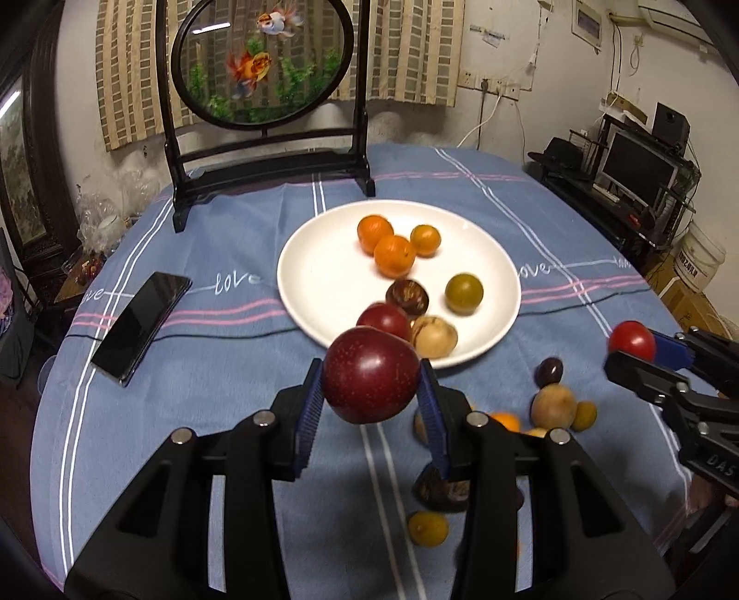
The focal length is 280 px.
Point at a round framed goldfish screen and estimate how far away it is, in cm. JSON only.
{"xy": [263, 60], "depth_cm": 31.5}
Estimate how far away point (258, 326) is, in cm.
25.6
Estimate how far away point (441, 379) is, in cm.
22.9
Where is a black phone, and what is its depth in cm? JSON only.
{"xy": [141, 320], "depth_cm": 24.2}
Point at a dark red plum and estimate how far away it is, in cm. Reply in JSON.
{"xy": [370, 375], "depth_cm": 9.5}
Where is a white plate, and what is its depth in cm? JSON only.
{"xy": [324, 259], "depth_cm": 32.2}
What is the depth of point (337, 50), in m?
0.337
